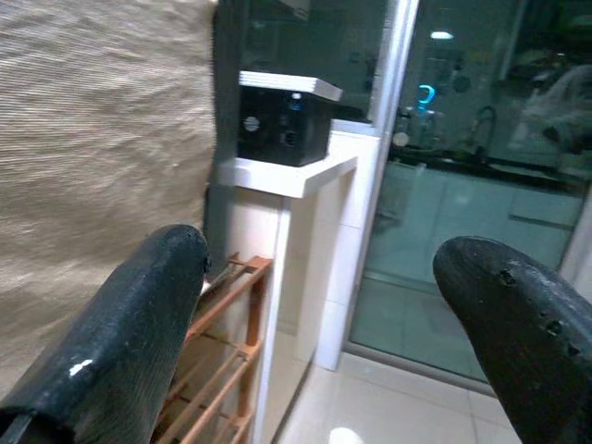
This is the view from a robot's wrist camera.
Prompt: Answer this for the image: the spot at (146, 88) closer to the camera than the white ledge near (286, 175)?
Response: Yes.

